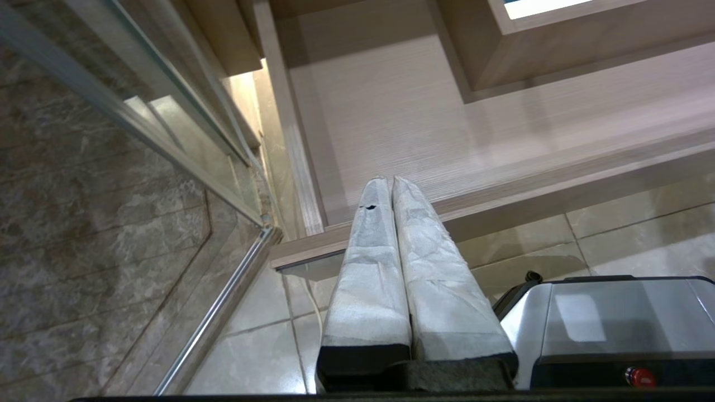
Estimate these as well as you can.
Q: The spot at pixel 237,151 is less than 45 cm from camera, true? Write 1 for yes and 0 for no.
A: 0
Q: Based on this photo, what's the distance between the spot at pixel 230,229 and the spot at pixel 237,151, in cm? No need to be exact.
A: 15 cm
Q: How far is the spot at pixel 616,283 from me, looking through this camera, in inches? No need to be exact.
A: 18 in
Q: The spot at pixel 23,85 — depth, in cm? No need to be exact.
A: 79 cm
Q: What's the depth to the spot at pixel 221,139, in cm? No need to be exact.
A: 56 cm
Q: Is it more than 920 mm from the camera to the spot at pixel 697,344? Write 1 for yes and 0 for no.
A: 0
